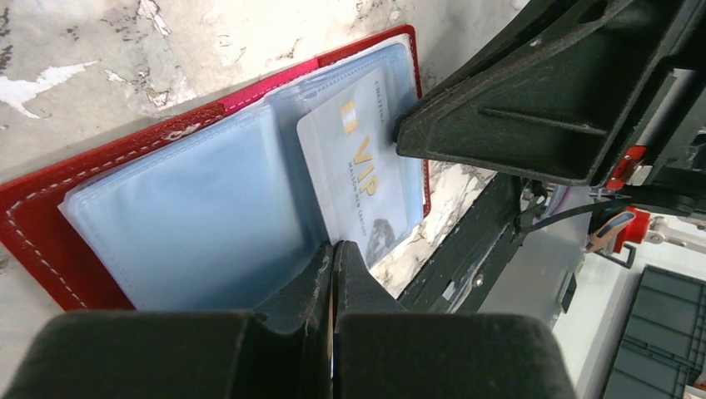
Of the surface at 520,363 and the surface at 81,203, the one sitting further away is the surface at 81,203.
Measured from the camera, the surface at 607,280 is 239 cm away.
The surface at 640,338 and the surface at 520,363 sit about 273 cm from each other.
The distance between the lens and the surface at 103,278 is 10 cm.
